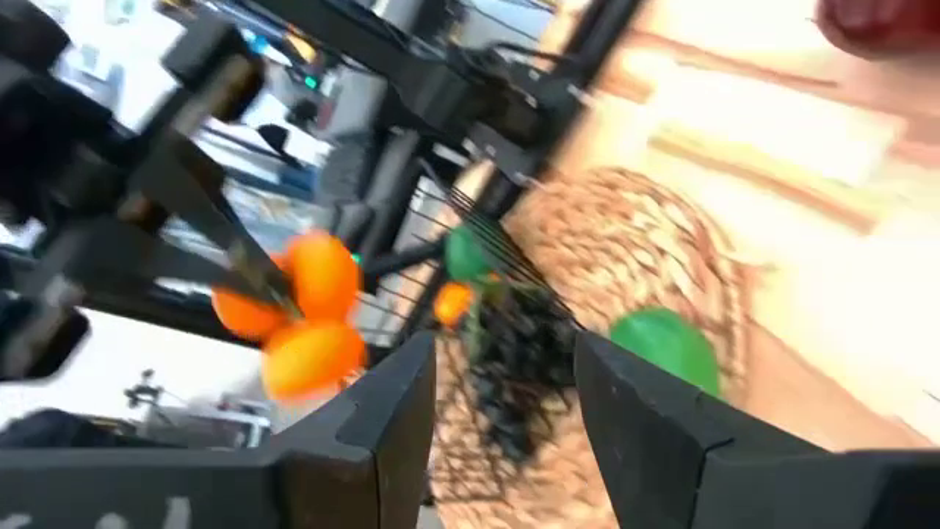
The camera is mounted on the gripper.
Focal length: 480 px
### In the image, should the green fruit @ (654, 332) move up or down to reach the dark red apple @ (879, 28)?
up

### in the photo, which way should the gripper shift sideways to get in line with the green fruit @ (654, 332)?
right

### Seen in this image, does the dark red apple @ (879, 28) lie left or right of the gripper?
right

